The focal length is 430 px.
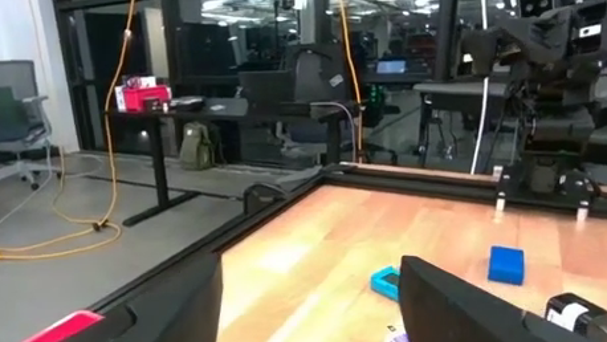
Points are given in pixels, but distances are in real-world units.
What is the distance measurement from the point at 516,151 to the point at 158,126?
8.601ft

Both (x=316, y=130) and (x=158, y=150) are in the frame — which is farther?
(x=158, y=150)

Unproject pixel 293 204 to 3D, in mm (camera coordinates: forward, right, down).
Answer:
(732, -18, 58)

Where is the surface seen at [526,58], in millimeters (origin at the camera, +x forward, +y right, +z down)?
(559, 274, -137)

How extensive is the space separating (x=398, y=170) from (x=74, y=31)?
454.3cm

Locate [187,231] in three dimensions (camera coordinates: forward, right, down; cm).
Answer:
(273.8, -75.9, 39.4)

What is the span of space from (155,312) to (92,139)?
5.128 meters

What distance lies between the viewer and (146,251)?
8.058ft

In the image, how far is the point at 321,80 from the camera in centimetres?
309.4

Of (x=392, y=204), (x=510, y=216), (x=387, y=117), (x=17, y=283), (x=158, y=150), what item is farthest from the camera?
(x=387, y=117)

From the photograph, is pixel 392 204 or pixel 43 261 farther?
pixel 43 261

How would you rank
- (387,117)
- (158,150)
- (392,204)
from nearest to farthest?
(392,204) → (158,150) → (387,117)

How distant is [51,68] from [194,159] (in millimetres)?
1871

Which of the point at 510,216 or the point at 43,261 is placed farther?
the point at 43,261

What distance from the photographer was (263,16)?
3.844 m

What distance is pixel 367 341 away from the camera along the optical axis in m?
0.382

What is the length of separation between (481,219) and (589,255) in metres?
0.147

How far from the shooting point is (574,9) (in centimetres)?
50.8

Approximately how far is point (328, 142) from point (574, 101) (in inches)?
70.08

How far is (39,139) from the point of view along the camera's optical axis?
3914 mm

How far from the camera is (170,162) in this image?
4.249m

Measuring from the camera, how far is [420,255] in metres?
0.546

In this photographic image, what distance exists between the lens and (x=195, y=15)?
157.65 inches
